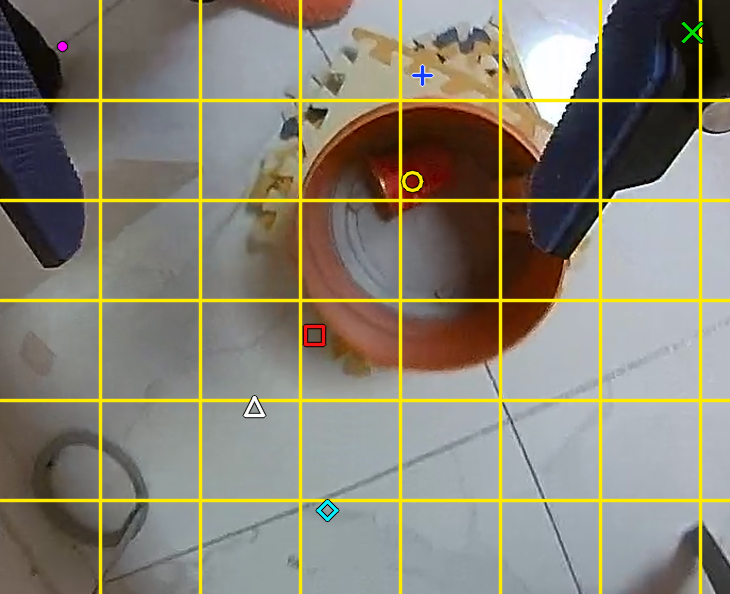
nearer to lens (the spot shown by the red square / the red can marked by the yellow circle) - The red can marked by the yellow circle.
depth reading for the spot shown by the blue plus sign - 733 millimeters.
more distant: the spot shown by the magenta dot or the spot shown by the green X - The spot shown by the magenta dot.
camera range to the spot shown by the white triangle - 905 millimeters.
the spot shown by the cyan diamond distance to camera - 925 millimeters.
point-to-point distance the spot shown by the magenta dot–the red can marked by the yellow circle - 565 millimeters.
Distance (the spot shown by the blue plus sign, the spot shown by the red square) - 371 millimeters.
